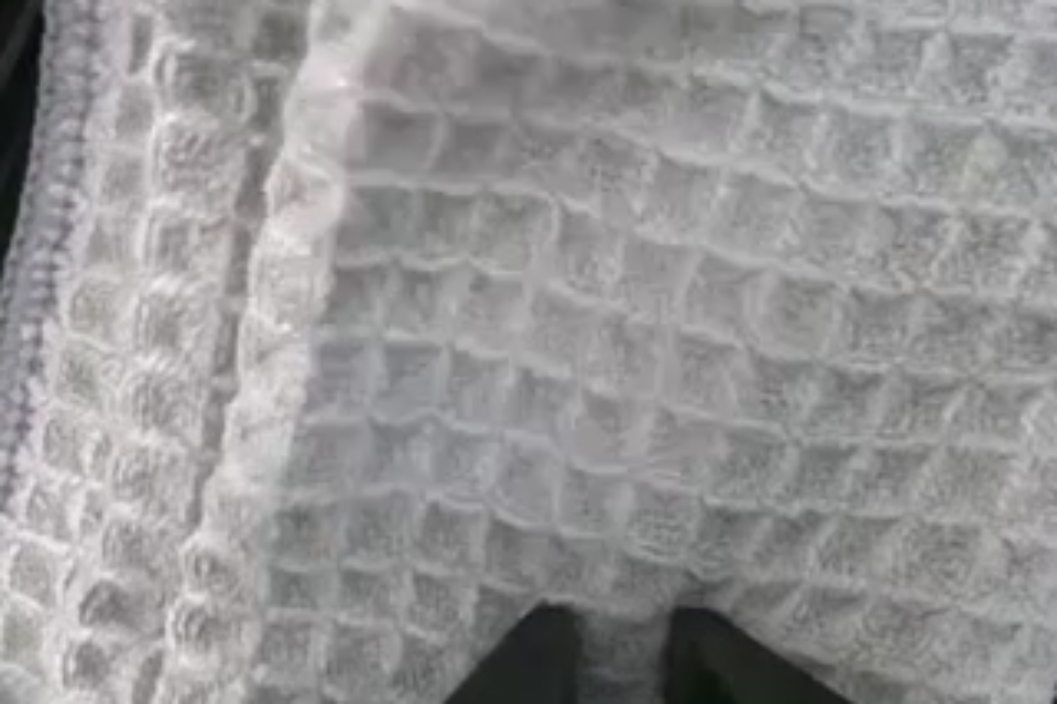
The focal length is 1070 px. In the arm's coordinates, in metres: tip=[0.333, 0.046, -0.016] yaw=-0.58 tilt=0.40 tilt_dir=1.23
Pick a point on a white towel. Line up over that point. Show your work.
White towel: at (602, 589)
Where the gripper would land: (629, 666)
Error right in the image ≈ -0.003 m
Error up in the image ≈ 0.008 m
Image right, in the arm's axes = (cos(yaw), sin(yaw)) = (cos(-0.58), sin(-0.58)) = (0.836, -0.548)
Image up, in the arm's axes = (-sin(yaw), cos(yaw)) = (0.548, 0.836)
Move = error right × image right + error up × image up = -0.003 × (0.836, -0.548) + 0.008 × (0.548, 0.836) = (0.002, 0.008) m
Target = tip + move = (0.333, 0.046) + (0.002, 0.008) = (0.335, 0.054) m
Length of the move = √(0.002² + 0.008²) = 0.008 m
Lined up already (within 0.02 m)? 0.008 < 0.02, so yes
